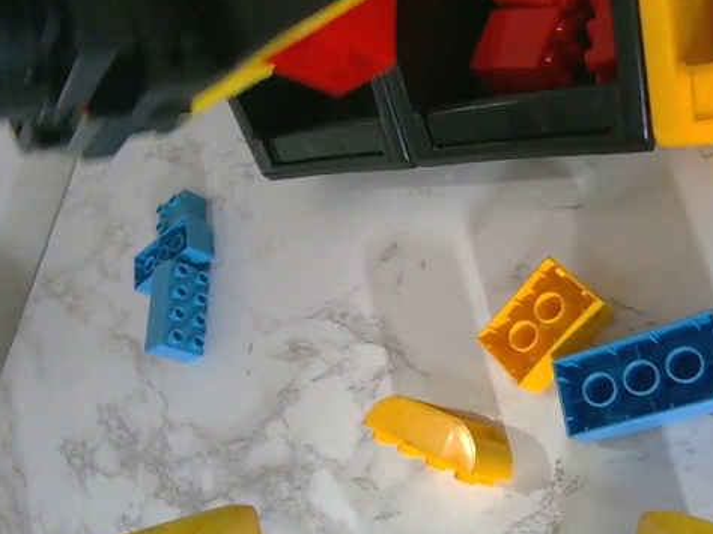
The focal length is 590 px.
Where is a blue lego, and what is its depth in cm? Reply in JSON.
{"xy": [671, 373], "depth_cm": 21.2}
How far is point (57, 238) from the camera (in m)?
0.59
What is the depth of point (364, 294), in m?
0.34
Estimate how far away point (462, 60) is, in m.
0.30
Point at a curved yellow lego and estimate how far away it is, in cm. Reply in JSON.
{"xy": [461, 442], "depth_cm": 23.7}
